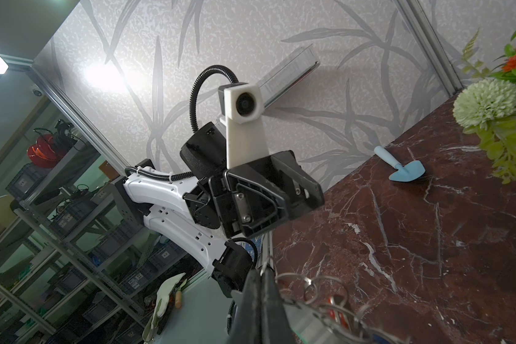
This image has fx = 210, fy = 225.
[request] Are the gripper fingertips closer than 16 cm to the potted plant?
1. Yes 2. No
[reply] 2
